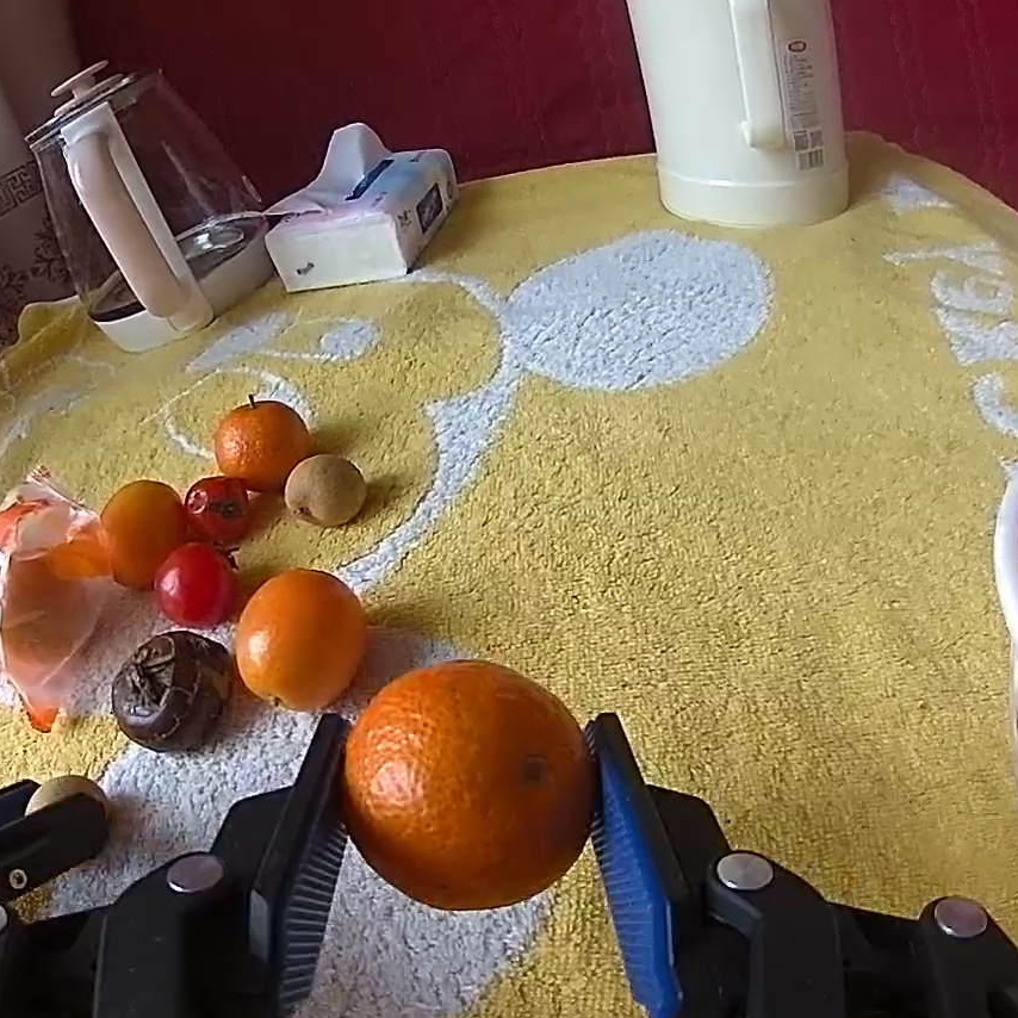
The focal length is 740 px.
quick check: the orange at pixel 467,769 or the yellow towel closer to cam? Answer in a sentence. Between the orange at pixel 467,769 and the yellow towel, the one more in the foreground is the orange.
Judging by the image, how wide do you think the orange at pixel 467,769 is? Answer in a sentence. Edge to edge, the orange at pixel 467,769 spans 3.6 centimetres.
